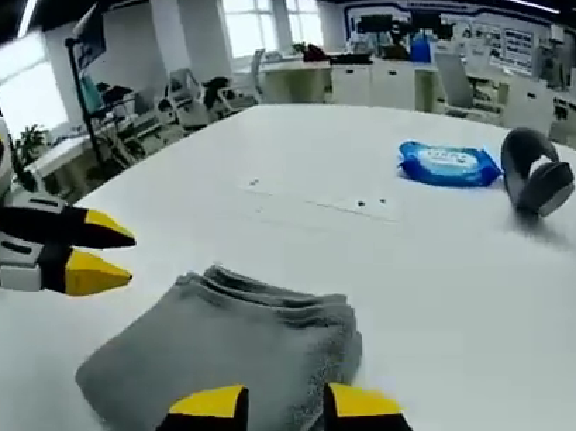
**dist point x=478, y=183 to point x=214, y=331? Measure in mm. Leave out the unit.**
456

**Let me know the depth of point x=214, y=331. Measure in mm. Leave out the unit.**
216

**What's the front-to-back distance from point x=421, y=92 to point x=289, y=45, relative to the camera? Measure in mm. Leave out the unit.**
3355

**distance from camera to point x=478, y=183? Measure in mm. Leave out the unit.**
426

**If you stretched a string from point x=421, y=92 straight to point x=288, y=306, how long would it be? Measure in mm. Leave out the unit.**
2830

